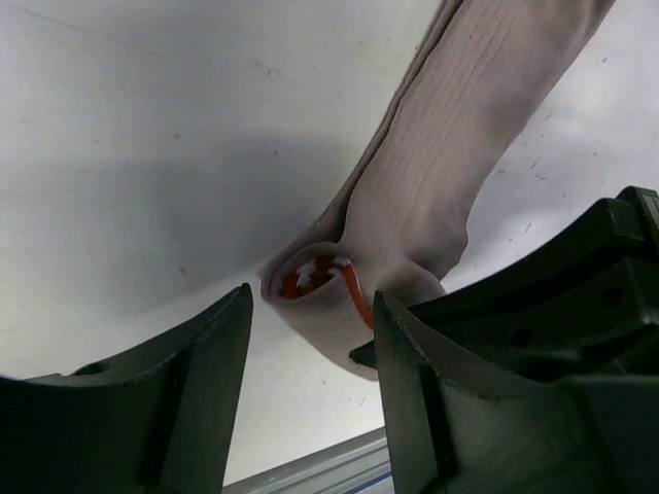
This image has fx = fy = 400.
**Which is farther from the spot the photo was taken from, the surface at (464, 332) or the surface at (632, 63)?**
the surface at (632, 63)

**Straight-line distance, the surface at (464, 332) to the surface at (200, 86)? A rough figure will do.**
13 cm

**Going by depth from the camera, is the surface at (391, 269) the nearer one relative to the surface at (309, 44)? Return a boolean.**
false

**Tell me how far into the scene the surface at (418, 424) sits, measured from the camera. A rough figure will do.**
7 cm

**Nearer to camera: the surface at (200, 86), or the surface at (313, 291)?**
the surface at (200, 86)

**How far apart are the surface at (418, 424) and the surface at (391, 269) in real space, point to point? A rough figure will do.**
13 cm

